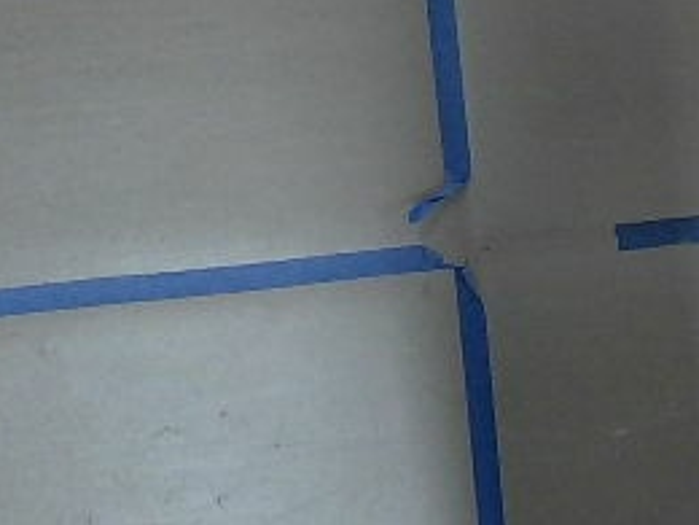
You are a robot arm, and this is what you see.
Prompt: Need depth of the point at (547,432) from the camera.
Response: 47.2cm.

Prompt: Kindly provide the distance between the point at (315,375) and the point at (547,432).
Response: 9.1cm.

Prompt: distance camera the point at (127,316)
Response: 47.4cm.

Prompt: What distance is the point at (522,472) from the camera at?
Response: 47.5cm.

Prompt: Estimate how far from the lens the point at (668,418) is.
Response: 46.9cm.

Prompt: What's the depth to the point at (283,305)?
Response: 47.0cm.

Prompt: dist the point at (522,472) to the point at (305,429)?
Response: 8.5cm.

